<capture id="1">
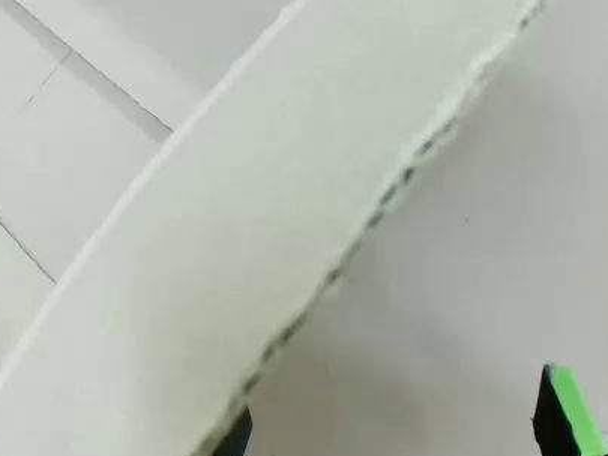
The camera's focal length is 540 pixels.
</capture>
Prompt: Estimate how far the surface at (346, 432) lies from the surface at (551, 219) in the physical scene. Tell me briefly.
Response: roughly 15 centimetres

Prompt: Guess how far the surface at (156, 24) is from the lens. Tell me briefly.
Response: Maybe 28 centimetres.

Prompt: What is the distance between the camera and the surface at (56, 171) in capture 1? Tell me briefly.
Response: The depth is 26 centimetres.

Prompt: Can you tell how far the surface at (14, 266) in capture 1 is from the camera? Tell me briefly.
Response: The surface at (14, 266) in capture 1 sits about 26 centimetres away.

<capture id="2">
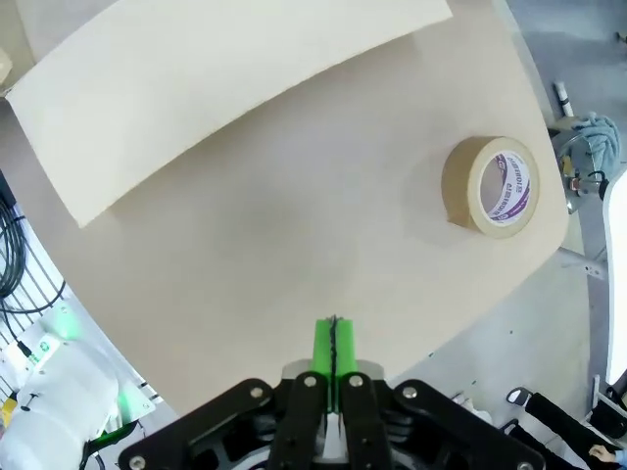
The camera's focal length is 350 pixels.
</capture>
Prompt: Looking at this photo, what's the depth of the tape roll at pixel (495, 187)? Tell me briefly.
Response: Close to 39 centimetres.

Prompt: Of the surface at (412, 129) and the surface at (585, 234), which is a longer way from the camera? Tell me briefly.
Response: The surface at (585, 234) is further away.

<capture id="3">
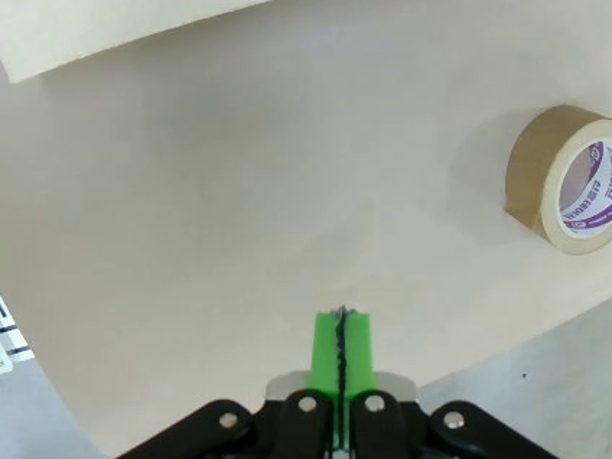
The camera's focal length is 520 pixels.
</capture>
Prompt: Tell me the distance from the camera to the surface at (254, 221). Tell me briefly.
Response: Estimated at 36 centimetres.

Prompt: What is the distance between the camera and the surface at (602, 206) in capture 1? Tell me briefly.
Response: I'd estimate 26 centimetres.

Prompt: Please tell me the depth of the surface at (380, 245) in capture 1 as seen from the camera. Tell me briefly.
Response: The surface at (380, 245) in capture 1 sits about 26 centimetres away.

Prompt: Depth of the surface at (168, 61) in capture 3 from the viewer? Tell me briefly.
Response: Roughly 31 centimetres from the viewpoint.

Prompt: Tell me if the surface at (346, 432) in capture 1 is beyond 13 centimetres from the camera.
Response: yes

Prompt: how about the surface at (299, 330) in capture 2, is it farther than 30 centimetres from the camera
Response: yes

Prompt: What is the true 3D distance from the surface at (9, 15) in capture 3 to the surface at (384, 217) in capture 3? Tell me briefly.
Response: Approximately 28 centimetres.

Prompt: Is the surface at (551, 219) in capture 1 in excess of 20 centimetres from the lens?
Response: yes

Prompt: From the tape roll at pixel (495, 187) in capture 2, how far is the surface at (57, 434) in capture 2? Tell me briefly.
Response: Estimated: 63 centimetres.

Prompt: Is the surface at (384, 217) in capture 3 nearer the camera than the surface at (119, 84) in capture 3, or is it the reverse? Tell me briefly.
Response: Going with the surface at (119, 84) in capture 3.

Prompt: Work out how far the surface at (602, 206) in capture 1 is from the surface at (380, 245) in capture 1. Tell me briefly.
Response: Just about 13 centimetres.

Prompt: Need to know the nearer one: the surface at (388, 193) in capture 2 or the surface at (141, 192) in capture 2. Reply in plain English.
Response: The surface at (141, 192) in capture 2, by the look of it.

